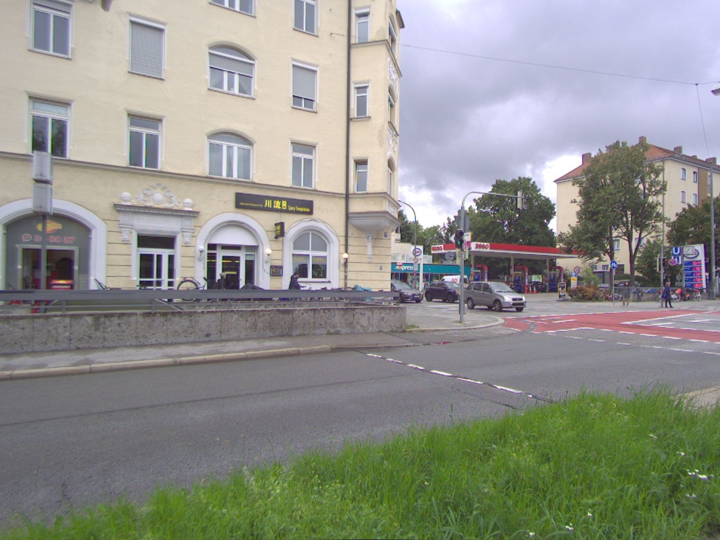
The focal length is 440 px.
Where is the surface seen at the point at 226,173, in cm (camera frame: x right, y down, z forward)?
(-585, -410, 1970)

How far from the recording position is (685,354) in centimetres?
884

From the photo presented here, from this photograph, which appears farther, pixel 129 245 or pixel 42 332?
pixel 129 245

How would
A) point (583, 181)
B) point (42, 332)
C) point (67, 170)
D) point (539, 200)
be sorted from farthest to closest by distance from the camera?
point (539, 200) > point (583, 181) > point (67, 170) > point (42, 332)

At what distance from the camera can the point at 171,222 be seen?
58.2 ft

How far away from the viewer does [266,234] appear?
1959 cm

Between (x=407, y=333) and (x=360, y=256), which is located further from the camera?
(x=360, y=256)

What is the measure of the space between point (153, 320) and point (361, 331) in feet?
16.3

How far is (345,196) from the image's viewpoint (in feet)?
70.1

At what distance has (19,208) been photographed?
15.4 m

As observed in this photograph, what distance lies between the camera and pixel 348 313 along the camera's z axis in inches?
475

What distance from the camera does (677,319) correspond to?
16.6 m

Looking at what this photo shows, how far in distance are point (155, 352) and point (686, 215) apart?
53.0 m

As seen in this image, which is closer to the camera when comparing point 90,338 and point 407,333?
point 90,338

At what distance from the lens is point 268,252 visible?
64.4 feet

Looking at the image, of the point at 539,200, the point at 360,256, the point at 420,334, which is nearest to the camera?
the point at 420,334

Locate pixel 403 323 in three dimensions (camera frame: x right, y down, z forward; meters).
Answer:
(1.32, 1.54, 13.24)

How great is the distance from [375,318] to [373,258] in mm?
9871

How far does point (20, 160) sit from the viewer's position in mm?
15461

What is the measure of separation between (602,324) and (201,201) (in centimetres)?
1585

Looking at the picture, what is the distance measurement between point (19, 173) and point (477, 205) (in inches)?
2837

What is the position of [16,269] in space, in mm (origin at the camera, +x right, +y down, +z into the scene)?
(-11784, 1, 15623)

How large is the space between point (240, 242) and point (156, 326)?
10.1m
